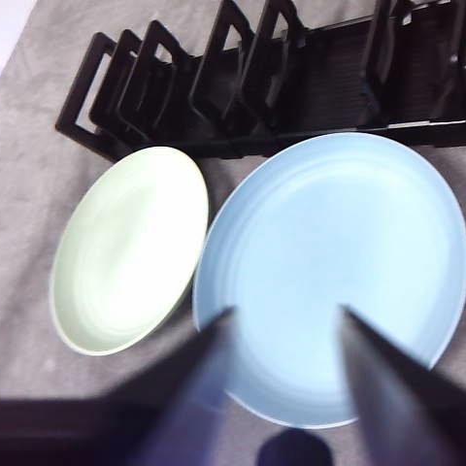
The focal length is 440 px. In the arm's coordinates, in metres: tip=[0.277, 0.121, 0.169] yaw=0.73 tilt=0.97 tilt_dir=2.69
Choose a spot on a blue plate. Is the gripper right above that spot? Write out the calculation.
Blue plate: pixel (346, 218)
Spot straight below the gripper: (417, 392)
Offset right in the picture: about -0.034 m
Offset up in the picture: about 0.122 m
Picture right, in the arm's axes = (cos(yaw), sin(yaw)) = (cos(0.73), sin(0.73)) = (0.745, 0.667)
Picture up, in the arm's axes = (-sin(yaw), cos(yaw)) = (-0.667, 0.745)
Move = offset right * picture right + offset up * picture up = -0.034 * (0.745, 0.667) + 0.122 * (-0.667, 0.745) = (-0.107, 0.068) m
New position = tip + move = (0.277, 0.121) + (-0.107, 0.068) = (0.170, 0.189) m
Length of the move = sqrt((-0.107)^2 + 0.068^2) = 0.127 m
Lined up (within 0.02 m)? 0.127 >= 0.02, so no
